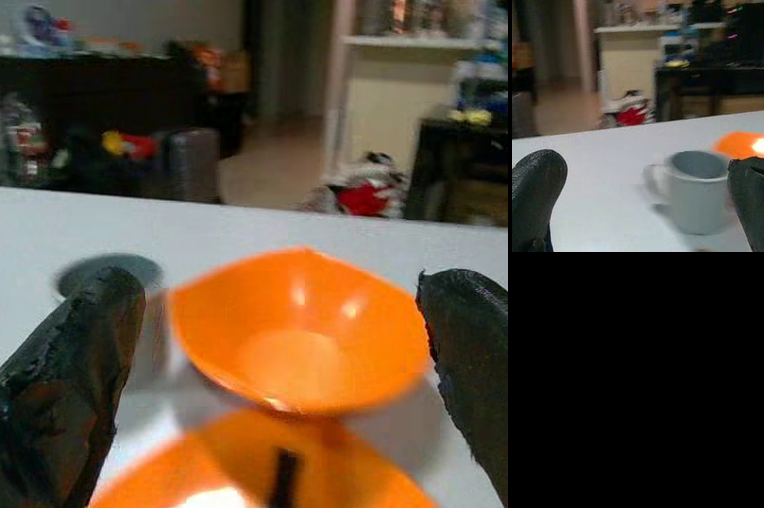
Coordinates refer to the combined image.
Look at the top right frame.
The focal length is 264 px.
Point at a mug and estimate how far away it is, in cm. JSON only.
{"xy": [696, 190], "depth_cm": 29.1}
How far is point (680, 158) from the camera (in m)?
0.359
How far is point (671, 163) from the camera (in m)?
0.353
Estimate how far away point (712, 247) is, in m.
0.298
